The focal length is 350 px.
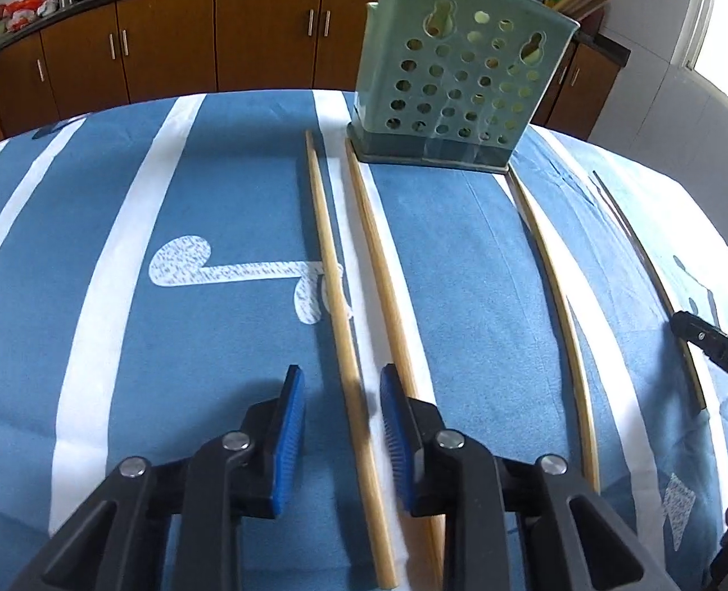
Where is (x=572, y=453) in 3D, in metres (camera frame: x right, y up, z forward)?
(0.098, -0.073, 0.127)

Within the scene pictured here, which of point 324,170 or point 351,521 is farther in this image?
point 324,170

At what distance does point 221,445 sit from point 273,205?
0.147 m

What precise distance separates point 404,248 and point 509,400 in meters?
0.095

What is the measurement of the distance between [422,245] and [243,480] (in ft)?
0.499

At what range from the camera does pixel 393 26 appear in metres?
0.149

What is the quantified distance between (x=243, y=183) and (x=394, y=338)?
0.132 metres

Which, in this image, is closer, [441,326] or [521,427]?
[521,427]

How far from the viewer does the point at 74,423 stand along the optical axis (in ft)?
0.317

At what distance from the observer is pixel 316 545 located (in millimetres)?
95

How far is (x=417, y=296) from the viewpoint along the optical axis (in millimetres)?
165

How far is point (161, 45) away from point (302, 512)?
4.716 ft

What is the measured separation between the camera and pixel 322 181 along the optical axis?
207mm

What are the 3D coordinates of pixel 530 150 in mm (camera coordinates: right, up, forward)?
(174, 147, 303)

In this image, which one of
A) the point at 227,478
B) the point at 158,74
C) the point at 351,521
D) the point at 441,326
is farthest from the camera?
the point at 158,74

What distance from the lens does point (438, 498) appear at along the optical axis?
0.066 m

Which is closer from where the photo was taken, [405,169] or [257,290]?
[257,290]

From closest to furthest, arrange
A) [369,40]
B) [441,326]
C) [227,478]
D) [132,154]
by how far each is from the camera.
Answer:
[227,478], [441,326], [369,40], [132,154]

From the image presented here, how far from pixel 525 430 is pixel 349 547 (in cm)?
8.8

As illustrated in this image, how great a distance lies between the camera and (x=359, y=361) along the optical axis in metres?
0.141

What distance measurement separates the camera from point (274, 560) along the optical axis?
89 millimetres

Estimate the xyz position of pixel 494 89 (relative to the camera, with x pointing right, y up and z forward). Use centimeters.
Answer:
(9.0, 13.8, 19.1)

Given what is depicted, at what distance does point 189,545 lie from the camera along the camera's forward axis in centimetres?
4.2
